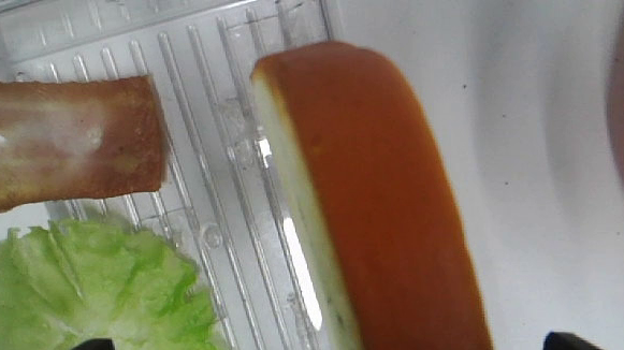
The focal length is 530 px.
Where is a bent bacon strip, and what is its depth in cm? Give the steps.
Pixel: (69, 140)
Endpoints: (73, 82), (76, 196)
Size in pixels = √((76 − 73)² + (196 − 82)²) = 114 px
Physical size ≈ 4.2 cm
Distance = focal length × physical size ÷ size in pixels = 530 × 4.2 ÷ 114 = 19.5 cm
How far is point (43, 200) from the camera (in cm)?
20.1
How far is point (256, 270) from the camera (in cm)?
21.7
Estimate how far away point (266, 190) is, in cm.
20.9
